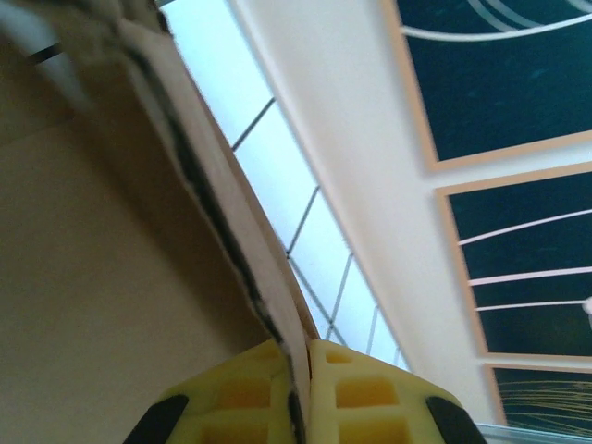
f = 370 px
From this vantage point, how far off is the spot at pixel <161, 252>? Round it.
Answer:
8 inches
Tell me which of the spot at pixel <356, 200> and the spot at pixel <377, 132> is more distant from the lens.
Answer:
the spot at pixel <356, 200>
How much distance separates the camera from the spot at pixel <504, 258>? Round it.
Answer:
17 inches
